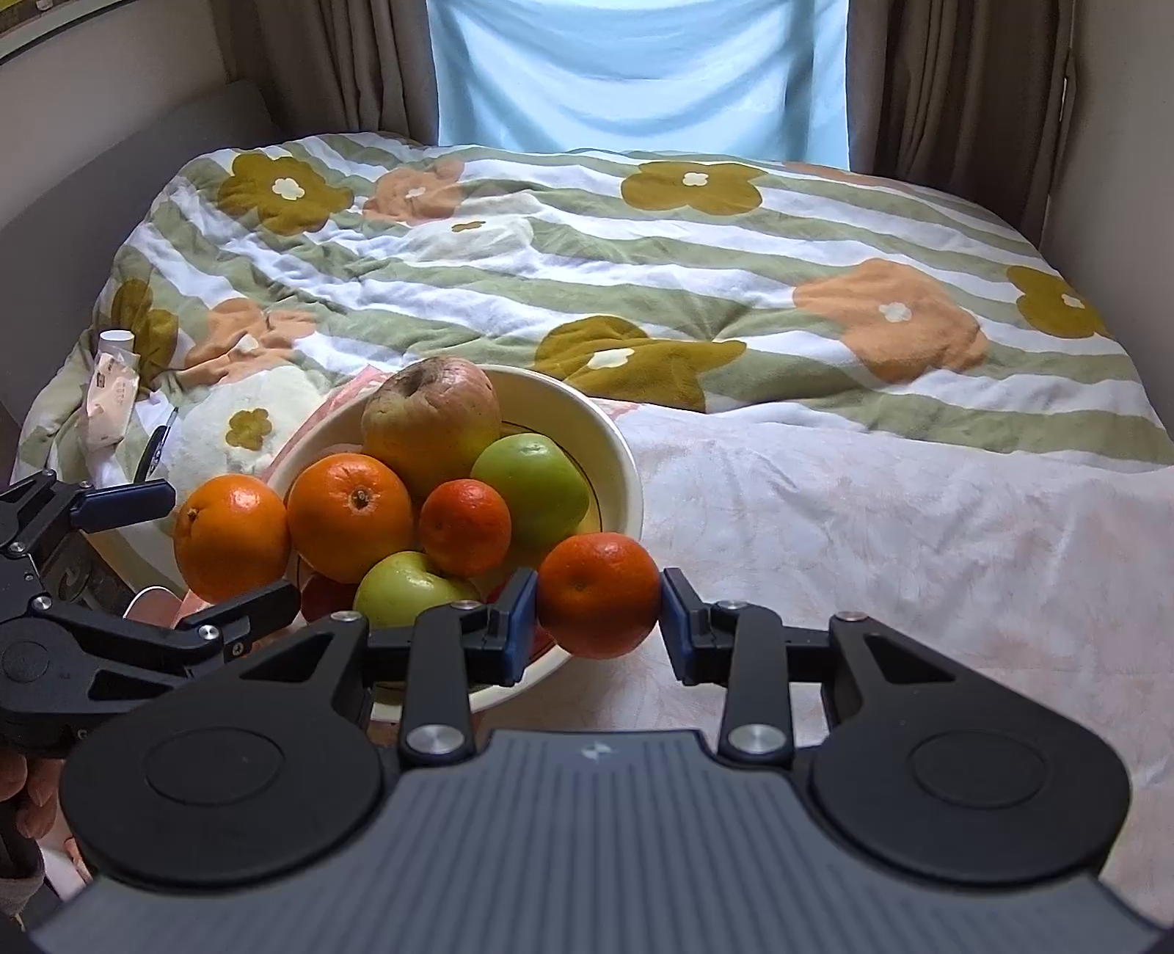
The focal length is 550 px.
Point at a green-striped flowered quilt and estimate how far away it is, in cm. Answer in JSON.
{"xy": [588, 235], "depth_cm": 83.6}
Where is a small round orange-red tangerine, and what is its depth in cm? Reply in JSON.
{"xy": [599, 595], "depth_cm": 12.5}
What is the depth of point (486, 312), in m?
0.736
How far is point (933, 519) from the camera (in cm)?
24.8
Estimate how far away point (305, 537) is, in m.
0.206
